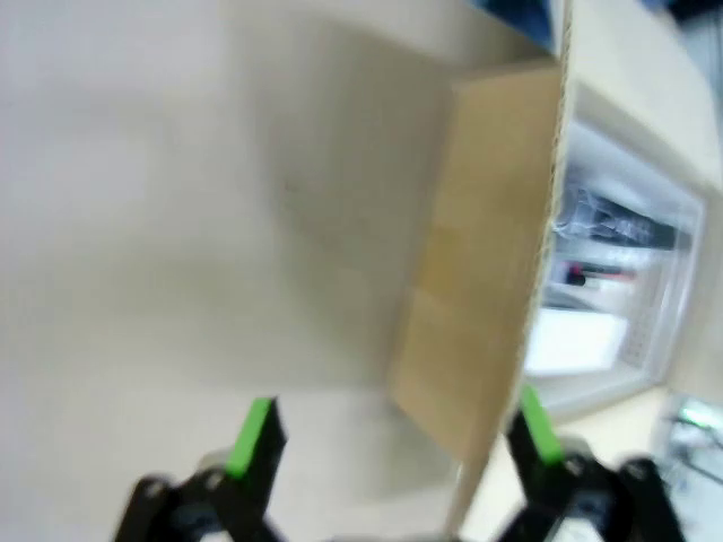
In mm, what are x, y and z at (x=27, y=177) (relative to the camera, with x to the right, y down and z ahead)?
(-181, -57, 173)

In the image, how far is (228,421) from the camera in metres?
0.255

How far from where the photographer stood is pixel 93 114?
183 millimetres

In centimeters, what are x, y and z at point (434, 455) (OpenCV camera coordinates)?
(7.5, 16.2, 34.9)

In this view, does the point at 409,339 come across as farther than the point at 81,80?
Yes

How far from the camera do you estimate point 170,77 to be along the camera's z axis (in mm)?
192

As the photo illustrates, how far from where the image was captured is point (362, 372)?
0.285 metres

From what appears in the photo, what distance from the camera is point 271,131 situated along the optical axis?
0.721ft

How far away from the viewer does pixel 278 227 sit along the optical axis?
9.24 inches

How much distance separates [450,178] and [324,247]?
9.1 centimetres

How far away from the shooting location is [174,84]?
0.195 meters

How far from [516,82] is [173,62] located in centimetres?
18.5

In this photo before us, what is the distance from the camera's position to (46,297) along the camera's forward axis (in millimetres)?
193

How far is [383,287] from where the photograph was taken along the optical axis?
10.76 inches

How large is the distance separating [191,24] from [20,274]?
0.173 metres

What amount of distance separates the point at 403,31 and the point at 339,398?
0.255 m

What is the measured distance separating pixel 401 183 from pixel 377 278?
0.064 metres

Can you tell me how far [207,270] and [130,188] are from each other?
0.066m

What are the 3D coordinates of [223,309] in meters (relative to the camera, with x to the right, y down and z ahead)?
(-0.077, 0.018, 0.236)
